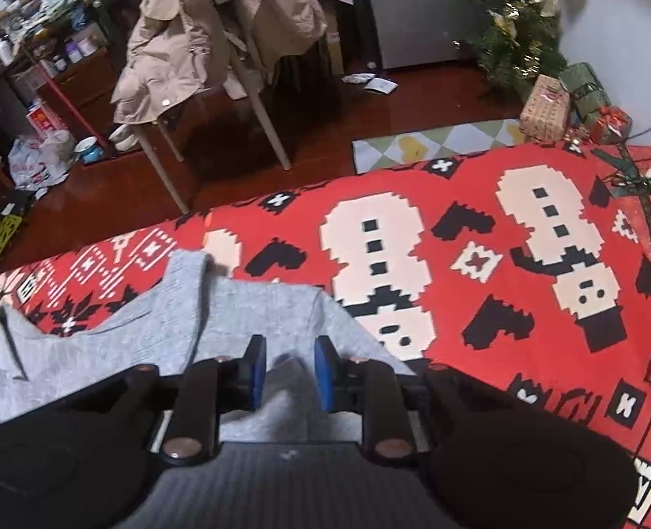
Q1. Which of these is closer to the viewer: point [509, 210] or point [396, 121]?
A1. point [509, 210]

Q2. how far is it point [340, 421] to point [396, 121]
A rough figure will do.
A2. 110 centimeters

Q3. How far is point [58, 113] to point [224, 210]? A rough figure will do.
A3. 181 centimeters

Q4. Let me know the depth of point [403, 87]. A rough figure will do.
A4. 121 centimeters

Q5. Given 50 centimeters, is point [224, 210] nearer the camera than that? True or false?
A5. true

Q6. How distant is point [16, 139] from point [403, 87]? A rough figure will do.
A6. 230 centimeters

Q7. From where this photo was taken, how far away is point [340, 421]? A rough figure will do.
A7. 17 centimeters

Q8. What's the depth to point [58, 113]? A rough figure will do.
A8. 135 centimeters

